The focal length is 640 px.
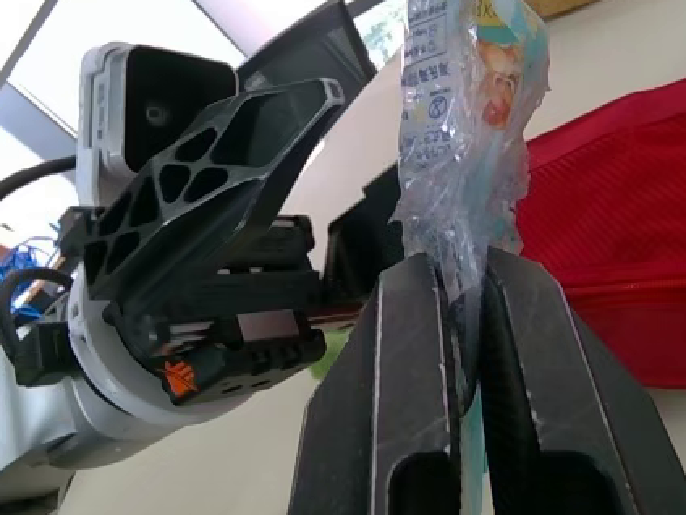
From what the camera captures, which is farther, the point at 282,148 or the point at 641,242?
the point at 641,242

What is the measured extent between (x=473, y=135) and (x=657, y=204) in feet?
0.697

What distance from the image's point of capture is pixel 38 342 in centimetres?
20.5

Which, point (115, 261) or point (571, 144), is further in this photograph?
point (571, 144)

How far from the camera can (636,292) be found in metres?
0.246

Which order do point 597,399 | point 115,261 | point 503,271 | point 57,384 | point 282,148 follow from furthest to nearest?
point 57,384 → point 115,261 → point 282,148 → point 503,271 → point 597,399

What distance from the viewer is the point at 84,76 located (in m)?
0.214

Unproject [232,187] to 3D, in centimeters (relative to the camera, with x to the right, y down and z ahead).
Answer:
(-2.2, -1.4, 12.9)

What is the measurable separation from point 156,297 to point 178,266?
14mm

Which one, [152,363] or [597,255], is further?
[597,255]

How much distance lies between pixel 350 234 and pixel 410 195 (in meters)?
0.113

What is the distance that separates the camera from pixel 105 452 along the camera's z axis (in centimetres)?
23.9

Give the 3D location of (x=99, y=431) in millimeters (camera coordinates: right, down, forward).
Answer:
(-84, 60, 226)

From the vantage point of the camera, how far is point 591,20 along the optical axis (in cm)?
46.0

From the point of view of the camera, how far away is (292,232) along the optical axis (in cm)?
20.6

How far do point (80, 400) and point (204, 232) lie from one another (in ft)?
0.363

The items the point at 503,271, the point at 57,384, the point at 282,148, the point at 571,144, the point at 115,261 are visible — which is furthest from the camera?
the point at 571,144

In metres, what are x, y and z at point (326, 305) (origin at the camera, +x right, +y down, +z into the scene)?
(-0.005, 0.015, 0.207)

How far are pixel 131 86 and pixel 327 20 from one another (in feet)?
2.652

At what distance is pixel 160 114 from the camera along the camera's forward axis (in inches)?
8.14

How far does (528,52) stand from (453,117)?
0.82 inches

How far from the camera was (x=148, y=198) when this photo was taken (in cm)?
16.0

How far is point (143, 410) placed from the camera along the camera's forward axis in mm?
203
